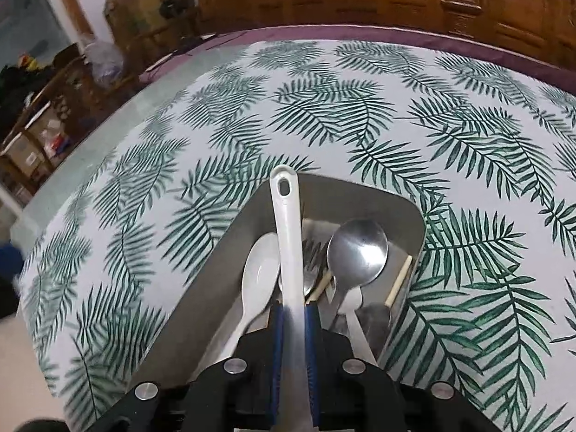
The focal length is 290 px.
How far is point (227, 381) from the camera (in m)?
0.072
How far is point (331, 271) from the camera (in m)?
0.204
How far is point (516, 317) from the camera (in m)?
0.159
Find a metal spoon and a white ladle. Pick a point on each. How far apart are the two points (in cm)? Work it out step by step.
Metal spoon: at (358, 246), depth ≈ 19.8 cm
White ladle: at (262, 263), depth ≈ 21.1 cm
Difference in the image plane ≈ 7.0 cm
Depth difference = 21.1 − 19.8 = 1.3 cm
Straight-line distance = √(difference in the image plane² + depth difference²) = √(7.0² + 1.3²) = 7.1 cm
